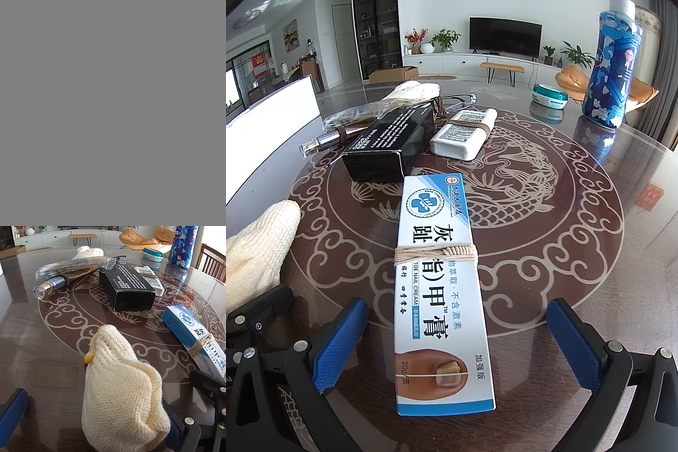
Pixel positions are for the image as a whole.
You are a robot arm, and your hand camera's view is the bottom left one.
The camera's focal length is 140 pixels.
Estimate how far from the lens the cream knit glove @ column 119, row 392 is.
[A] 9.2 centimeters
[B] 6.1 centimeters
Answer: [B] 6.1 centimeters
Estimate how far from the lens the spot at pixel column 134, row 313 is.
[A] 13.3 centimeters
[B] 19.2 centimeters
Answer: [B] 19.2 centimeters
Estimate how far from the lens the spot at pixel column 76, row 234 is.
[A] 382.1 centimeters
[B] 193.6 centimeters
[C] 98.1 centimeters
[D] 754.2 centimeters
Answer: [B] 193.6 centimeters
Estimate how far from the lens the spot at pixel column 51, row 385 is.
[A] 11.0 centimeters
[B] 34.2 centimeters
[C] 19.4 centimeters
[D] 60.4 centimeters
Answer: [A] 11.0 centimeters
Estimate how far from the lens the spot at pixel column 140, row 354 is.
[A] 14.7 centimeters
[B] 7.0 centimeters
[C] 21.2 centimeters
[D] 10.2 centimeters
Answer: [A] 14.7 centimeters
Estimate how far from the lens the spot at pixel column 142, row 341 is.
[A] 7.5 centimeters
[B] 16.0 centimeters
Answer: [B] 16.0 centimeters
